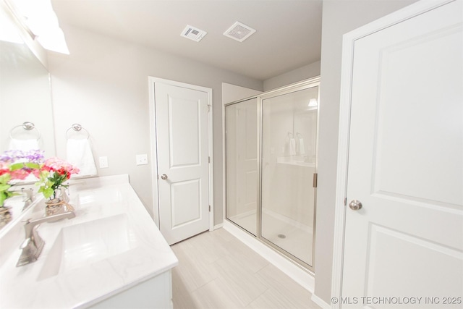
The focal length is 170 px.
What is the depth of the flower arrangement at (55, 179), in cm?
103.6
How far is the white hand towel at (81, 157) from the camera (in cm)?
152.5
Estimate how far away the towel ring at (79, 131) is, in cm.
155.0
